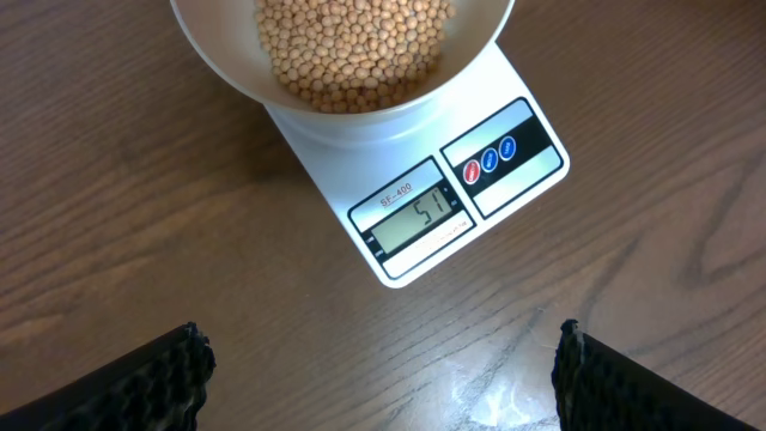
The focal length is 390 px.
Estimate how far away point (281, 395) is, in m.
0.262
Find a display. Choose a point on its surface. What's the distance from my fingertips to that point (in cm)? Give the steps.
Where the fingertips would meet: at (381, 353), depth ≈ 9.5 cm
Display: at (426, 210), depth ≈ 25.3 cm
Forward = object depth - fingertip depth = 25.3 - 9.5 = 15.8 cm
Right of the fingertips ≈ 2.7 cm
Down from the fingertips ≈ -3.8 cm
Total distance = sqrt(forward^2 + right^2 + down^2) = sqrt(15.8^2 + 2.7^2 + (-3.8)^2) = 16.5 cm
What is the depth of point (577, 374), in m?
0.091
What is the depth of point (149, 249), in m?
0.269
